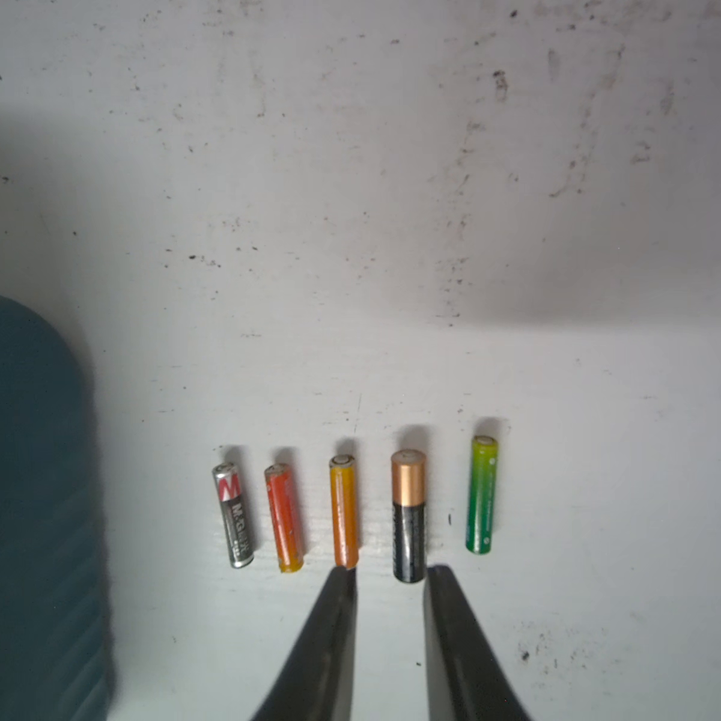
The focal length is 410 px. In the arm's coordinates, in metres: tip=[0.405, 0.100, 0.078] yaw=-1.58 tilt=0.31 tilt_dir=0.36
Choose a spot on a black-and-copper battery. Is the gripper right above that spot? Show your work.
Black-and-copper battery: pixel (409, 461)
Going straight down, the gripper lands at: (398, 473)
Error right in the image ~ 0.003 m
Error up in the image ~ 0.004 m
Image right, in the arm's axes = (cos(yaw), sin(yaw)) = (cos(-1.58), sin(-1.58)) = (-0.009, -1.000)
Image up, in the arm's axes = (-sin(yaw), cos(yaw)) = (1.000, -0.009)
Move = error right * image right + error up * image up = 0.003 * (-0.009, -1.000) + 0.004 * (1.000, -0.009) = (0.004, -0.003) m
Goal = tip + move = (0.405, 0.100) + (0.004, -0.003) = (0.409, 0.097) m
Length of the move = sqrt(0.004**2 + (-0.003)**2) = 0.005 m
Lined up (within 0.02 m)? 0.005 < 0.02, so yes
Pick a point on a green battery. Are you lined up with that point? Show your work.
Green battery: pixel (485, 449)
Going straight down, the gripper lands at: (398, 473)
Error right in the image ~ 0.032 m
Error up in the image ~ 0.009 m
Image right, in the arm's axes = (cos(yaw), sin(yaw)) = (cos(-1.58), sin(-1.58)) = (-0.009, -1.000)
Image up, in the arm's axes = (-sin(yaw), cos(yaw)) = (1.000, -0.009)
Move = error right * image right + error up * image up = 0.032 * (-0.009, -1.000) + 0.009 * (1.000, -0.009) = (0.009, -0.032) m
Goal = tip + move = (0.405, 0.100) + (0.009, -0.032) = (0.414, 0.068) m
Length of the move = sqrt(0.009**2 + (-0.032)**2) = 0.033 m
Lined up (within 0.02 m)? 0.033 >= 0.02, so no
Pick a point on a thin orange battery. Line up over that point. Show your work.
Thin orange battery: pixel (281, 491)
Going straight down, the gripper lands at: (398, 473)
Error right in the image ~ -0.049 m
Error up in the image ~ -0.012 m
Image right, in the arm's axes = (cos(yaw), sin(yaw)) = (cos(-1.58), sin(-1.58)) = (-0.009, -1.000)
Image up, in the arm's axes = (-sin(yaw), cos(yaw)) = (1.000, -0.009)
Move = error right * image right + error up * image up = -0.049 * (-0.009, -1.000) + (-0.012) * (1.000, -0.009) = (-0.012, 0.049) m
Goal = tip + move = (0.405, 0.100) + (-0.012, 0.049) = (0.393, 0.149) m
Length of the move = sqrt((-0.012)**2 + 0.049**2) = 0.050 m
Lined up before moving (within 0.02 m)? 0.050 >= 0.02, so no
